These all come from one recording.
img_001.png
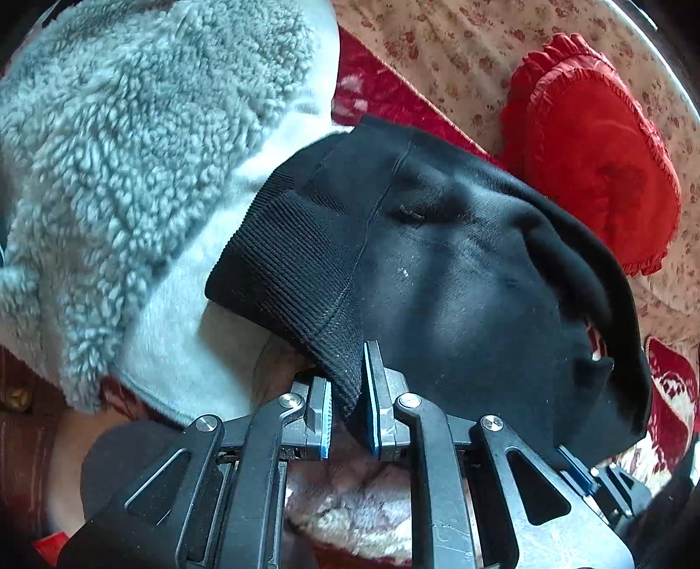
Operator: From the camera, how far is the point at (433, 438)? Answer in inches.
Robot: 2.4
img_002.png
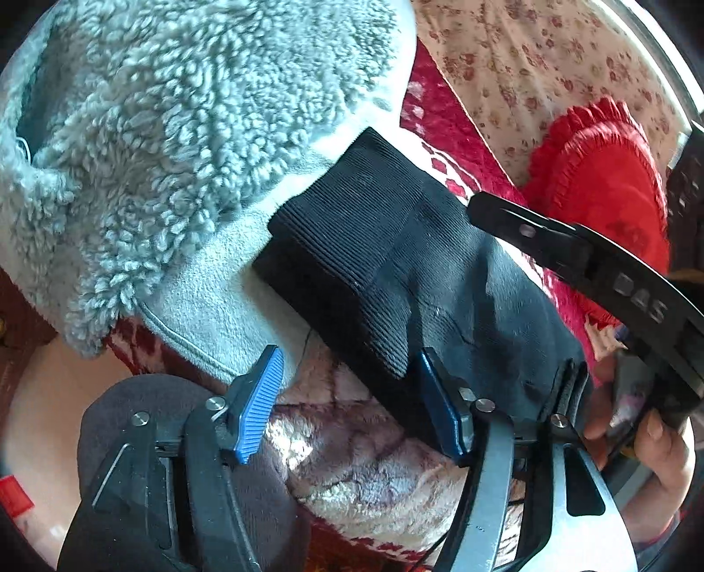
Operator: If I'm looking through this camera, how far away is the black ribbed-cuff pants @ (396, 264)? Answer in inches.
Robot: 5.3
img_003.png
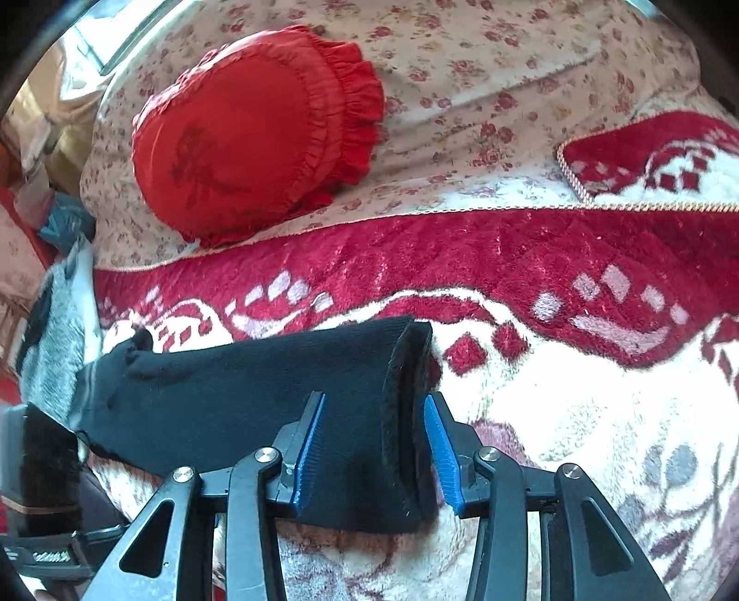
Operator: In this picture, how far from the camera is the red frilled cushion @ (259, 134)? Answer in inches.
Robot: 10.5
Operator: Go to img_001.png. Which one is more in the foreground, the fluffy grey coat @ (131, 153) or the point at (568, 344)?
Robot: fluffy grey coat @ (131, 153)
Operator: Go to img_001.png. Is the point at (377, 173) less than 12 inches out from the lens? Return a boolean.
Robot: true
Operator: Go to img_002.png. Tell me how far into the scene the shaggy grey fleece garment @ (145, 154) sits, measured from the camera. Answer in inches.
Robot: 3.0
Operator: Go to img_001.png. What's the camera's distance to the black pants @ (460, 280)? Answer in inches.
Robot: 6.1
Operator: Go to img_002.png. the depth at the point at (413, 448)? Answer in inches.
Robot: 5.8
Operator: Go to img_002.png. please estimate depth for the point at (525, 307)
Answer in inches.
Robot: 7.1
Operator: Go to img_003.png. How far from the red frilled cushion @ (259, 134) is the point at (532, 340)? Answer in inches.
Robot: 13.9
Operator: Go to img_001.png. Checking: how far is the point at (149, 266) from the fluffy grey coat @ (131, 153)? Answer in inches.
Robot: 2.3
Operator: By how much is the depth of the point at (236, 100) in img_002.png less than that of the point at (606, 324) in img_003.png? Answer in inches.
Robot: 1.3
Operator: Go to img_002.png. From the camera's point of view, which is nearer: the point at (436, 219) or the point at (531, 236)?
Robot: point at (531, 236)
